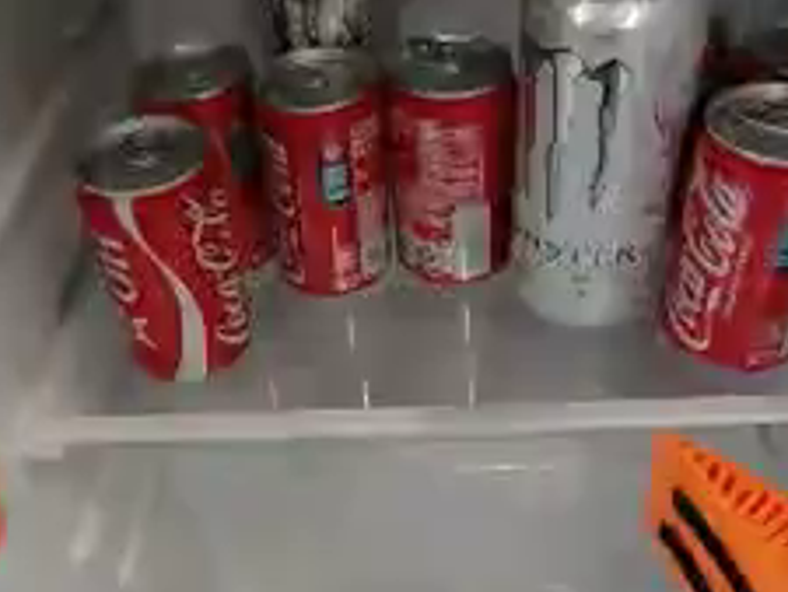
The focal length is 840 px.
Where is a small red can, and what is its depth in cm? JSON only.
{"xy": [323, 96], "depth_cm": 33.9}
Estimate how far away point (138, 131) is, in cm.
32.8
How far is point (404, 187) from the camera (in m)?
0.366
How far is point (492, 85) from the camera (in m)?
0.331
